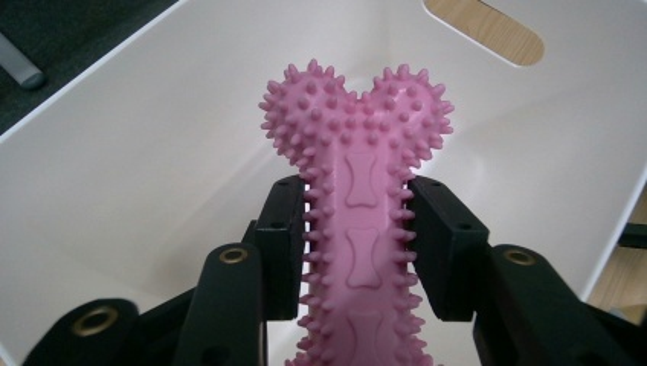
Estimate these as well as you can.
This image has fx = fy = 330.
From the camera's point of view, is pixel x=438, y=278 or pixel x=40, y=317 farther away? Tell me briefly.
=> Pixel x=40, y=317 is more distant.
Depth reading at pixel x=16, y=284? Round it. Tell me briefly.
=> About 4 in from the camera.
Determine whether pixel x=376, y=157 is positioned farther from the camera than pixel x=154, y=240.
=> No.
Pixel x=432, y=136 and pixel x=55, y=150: which one is nearer to the camera? Tell me briefly.
=> Going with pixel x=432, y=136.
Determine the distance from pixel x=40, y=317 to pixel x=432, y=136. Round it. Tell me briefly.
=> About 5 in.
Could you work out the distance between pixel x=376, y=157 and pixel x=55, y=150? Round it. Tell me briefly.
=> Somewhere around 5 in.
